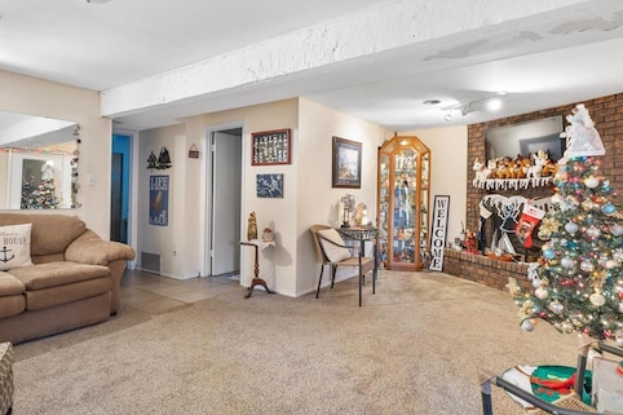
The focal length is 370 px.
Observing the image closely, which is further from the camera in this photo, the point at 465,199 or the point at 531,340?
the point at 465,199

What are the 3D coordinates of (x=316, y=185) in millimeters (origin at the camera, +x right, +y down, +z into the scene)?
(52, -279, 4652)

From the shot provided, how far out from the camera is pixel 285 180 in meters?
4.42

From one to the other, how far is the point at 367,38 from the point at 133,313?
329 centimetres

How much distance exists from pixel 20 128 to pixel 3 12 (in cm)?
162

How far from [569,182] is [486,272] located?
9.80ft

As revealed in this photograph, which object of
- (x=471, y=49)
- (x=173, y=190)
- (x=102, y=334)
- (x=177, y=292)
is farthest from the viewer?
(x=173, y=190)

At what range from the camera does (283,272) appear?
4.49 meters

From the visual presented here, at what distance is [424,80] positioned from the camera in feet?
11.9

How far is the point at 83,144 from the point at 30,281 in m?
1.82

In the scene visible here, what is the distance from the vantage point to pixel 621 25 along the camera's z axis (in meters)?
2.10

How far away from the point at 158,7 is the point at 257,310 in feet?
9.23

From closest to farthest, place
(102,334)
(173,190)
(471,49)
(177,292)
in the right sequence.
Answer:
1. (471,49)
2. (102,334)
3. (177,292)
4. (173,190)

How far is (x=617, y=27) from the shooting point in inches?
84.4

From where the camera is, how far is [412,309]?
13.1 ft

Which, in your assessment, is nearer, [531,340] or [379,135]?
[531,340]

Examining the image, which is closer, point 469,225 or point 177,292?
point 177,292

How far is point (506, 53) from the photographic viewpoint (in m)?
2.70

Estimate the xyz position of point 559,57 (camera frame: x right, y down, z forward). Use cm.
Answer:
(199, -121, 301)

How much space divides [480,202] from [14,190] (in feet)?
18.9

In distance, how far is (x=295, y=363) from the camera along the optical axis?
8.81ft

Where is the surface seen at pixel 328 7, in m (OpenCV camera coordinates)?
(0.11, -1.25, 2.29)

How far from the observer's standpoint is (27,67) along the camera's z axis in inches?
134
